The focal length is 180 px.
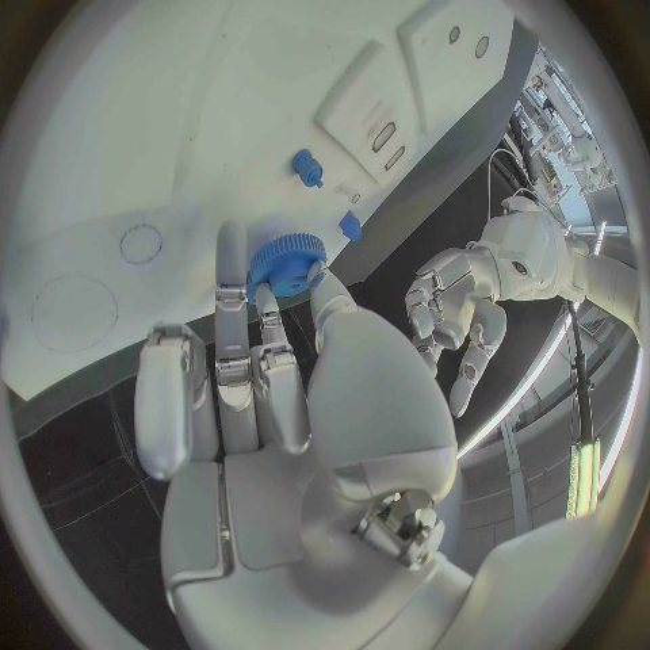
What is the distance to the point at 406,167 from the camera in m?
0.17

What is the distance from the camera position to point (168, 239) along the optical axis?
0.08m

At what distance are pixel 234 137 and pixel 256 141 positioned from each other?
12mm

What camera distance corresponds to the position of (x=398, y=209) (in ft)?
0.92

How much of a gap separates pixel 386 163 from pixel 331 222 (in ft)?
0.25

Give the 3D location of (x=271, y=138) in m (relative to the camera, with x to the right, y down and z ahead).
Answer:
(-0.024, -0.077, 0.073)

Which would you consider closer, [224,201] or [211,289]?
[224,201]

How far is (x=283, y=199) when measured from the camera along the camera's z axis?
0.12 metres

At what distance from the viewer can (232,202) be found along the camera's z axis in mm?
91

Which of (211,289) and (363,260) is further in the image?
(363,260)

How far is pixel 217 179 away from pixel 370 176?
0.464 ft

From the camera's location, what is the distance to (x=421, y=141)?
0.14 meters

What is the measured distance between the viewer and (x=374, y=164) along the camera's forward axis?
12.8cm

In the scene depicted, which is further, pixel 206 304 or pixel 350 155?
pixel 206 304

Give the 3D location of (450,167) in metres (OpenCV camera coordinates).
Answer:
(0.251, -0.241, 0.244)

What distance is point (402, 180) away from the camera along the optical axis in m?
0.20

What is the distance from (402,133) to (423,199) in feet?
0.90
